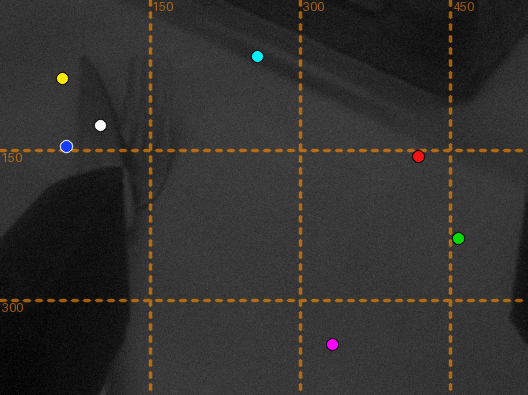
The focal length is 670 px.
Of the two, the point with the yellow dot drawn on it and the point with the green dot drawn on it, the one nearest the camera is the point with the green dot drawn on it.
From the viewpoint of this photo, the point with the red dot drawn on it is 10.0 inches away.
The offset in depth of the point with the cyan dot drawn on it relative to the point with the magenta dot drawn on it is 3.1 inches.
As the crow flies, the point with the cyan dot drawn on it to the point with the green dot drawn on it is 4.9 inches.
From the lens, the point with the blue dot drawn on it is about 11.4 inches away.
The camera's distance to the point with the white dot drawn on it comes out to 11.0 inches.
